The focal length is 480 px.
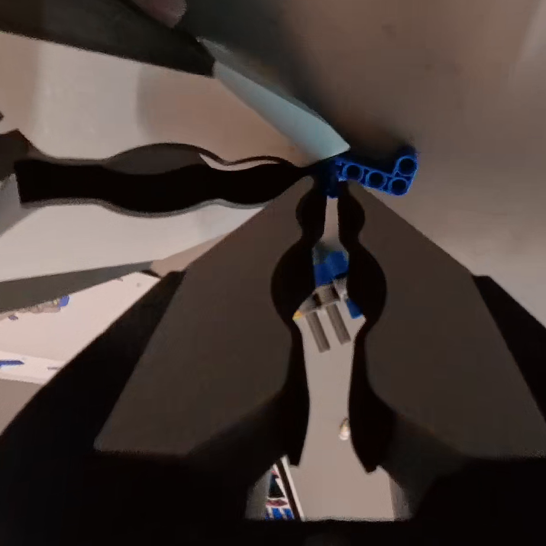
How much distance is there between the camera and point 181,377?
0.259 ft

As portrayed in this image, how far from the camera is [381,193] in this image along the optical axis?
6.54 inches

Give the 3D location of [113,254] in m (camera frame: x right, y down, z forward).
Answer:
(-0.041, -0.006, 0.134)

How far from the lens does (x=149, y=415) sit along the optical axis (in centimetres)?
7.4

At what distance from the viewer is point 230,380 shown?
0.255ft

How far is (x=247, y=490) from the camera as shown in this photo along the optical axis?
0.078m

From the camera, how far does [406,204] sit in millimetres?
167

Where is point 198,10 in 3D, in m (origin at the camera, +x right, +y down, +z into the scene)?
(-0.022, -0.082, 0.144)

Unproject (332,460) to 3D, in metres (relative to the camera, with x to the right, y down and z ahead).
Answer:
(0.036, 0.104, 0.276)

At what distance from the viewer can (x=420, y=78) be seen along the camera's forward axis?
0.456ft

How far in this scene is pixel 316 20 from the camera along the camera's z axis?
5.39 inches

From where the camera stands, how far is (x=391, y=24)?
132mm
